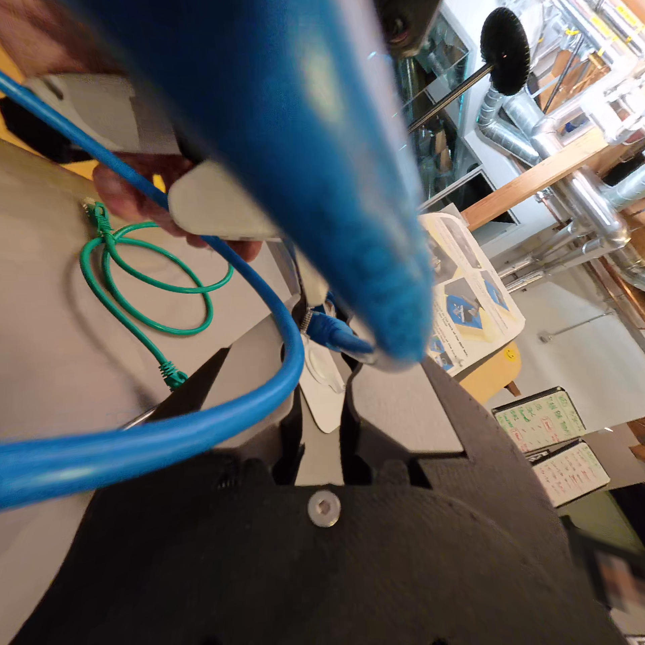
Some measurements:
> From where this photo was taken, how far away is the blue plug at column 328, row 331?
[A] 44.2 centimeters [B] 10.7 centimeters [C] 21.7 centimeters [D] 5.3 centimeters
B
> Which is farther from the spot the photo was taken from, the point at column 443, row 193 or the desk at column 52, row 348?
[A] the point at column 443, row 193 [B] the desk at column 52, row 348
A
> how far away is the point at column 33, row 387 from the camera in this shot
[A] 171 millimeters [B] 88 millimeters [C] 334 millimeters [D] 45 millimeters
A
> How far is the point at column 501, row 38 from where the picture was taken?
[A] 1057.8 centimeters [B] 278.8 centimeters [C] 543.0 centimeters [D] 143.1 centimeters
D
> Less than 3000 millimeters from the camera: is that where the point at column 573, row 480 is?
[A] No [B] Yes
B
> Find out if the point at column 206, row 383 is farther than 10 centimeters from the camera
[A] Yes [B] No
B
